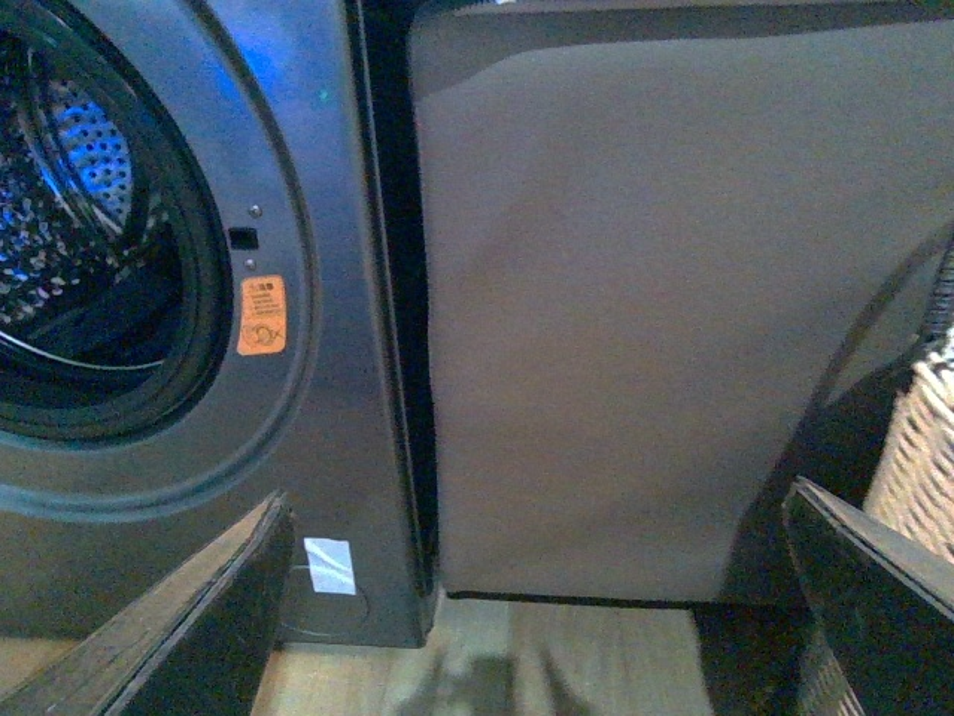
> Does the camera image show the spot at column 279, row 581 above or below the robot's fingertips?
below
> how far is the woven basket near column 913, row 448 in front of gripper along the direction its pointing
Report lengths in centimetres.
approximately 17.4 centimetres
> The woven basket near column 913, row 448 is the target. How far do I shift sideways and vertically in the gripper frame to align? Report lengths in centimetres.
22.4 centimetres to the right / 12.6 centimetres down
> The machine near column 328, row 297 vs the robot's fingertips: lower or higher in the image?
higher
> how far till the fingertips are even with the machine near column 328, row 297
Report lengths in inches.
approximately 9.5 inches
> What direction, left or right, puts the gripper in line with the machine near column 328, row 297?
left
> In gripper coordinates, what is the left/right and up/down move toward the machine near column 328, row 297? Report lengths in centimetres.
9.5 centimetres to the left / 6.9 centimetres down
